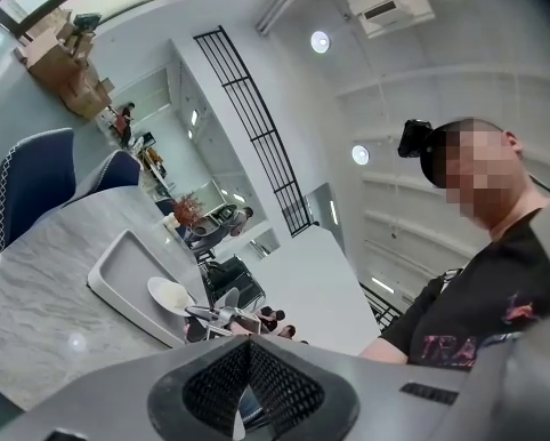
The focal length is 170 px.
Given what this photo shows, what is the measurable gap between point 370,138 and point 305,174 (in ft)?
7.06

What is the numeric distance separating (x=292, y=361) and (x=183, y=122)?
22.911 feet

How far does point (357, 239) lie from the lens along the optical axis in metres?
6.48

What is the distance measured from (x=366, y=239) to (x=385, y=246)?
826mm

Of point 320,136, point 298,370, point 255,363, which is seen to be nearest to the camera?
point 298,370

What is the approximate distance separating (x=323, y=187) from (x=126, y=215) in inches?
225.32

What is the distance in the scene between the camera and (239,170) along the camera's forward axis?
15.068 ft

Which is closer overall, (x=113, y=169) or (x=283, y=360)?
(x=283, y=360)

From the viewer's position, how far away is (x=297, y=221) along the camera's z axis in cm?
534.6

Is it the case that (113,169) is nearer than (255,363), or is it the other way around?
(255,363)

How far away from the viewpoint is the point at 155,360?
52mm

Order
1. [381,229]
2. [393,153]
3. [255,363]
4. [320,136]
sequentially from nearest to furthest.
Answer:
[255,363]
[393,153]
[320,136]
[381,229]

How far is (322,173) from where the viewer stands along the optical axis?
17.441ft

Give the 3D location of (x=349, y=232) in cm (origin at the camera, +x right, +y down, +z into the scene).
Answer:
(274.3, 38.7, 625.2)

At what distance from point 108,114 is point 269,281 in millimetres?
6468

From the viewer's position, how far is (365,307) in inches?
104.01

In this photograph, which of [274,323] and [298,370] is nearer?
[298,370]

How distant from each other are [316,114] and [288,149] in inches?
54.48

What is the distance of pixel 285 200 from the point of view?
505.9 centimetres

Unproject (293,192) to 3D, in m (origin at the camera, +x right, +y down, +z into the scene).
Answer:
(0.549, -0.811, 5.092)

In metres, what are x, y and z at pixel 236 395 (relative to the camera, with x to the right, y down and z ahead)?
(-0.019, 0.103, 0.069)

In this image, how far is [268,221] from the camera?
4.86 metres

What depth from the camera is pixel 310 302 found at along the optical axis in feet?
9.93
